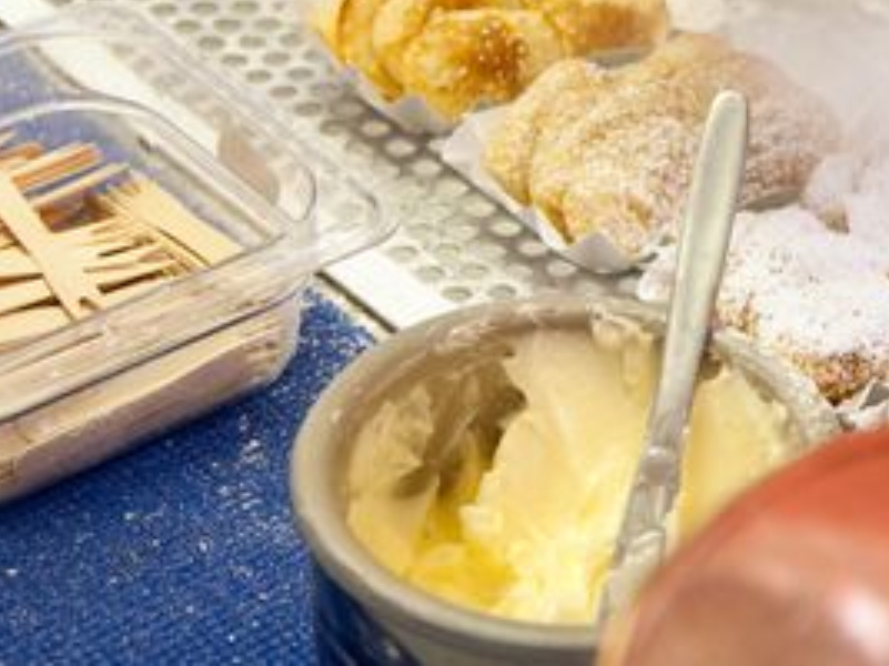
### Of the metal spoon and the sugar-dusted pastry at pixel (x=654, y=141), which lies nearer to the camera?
metal spoon

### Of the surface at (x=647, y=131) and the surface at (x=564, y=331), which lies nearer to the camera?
surface at (x=564, y=331)

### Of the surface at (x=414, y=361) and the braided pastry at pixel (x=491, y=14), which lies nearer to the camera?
surface at (x=414, y=361)

